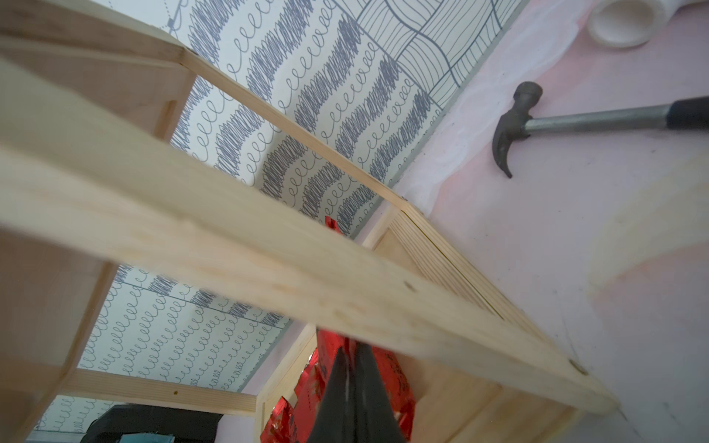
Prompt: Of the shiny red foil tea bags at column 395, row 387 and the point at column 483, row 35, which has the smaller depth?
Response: shiny red foil tea bags at column 395, row 387

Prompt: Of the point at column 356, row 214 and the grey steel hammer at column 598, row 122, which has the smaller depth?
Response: grey steel hammer at column 598, row 122

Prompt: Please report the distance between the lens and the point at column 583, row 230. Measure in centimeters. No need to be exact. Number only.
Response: 13

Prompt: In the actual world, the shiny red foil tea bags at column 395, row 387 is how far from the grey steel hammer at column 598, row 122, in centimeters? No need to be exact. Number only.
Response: 18

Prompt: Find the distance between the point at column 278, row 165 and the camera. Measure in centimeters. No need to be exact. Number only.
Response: 30

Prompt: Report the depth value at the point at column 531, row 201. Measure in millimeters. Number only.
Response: 159

